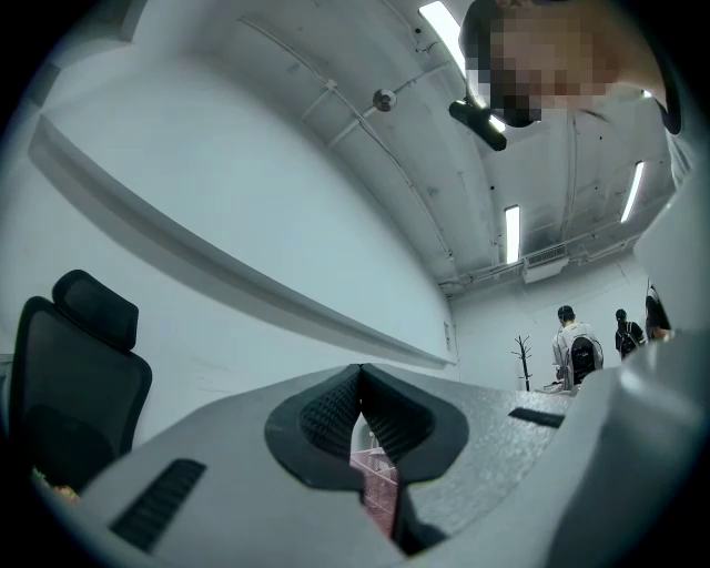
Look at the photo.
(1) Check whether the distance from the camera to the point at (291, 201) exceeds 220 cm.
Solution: no
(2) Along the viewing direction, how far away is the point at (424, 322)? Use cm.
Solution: around 216.9 cm
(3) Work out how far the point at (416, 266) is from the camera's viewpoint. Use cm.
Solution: around 258.9 cm
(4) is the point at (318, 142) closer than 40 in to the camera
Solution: no
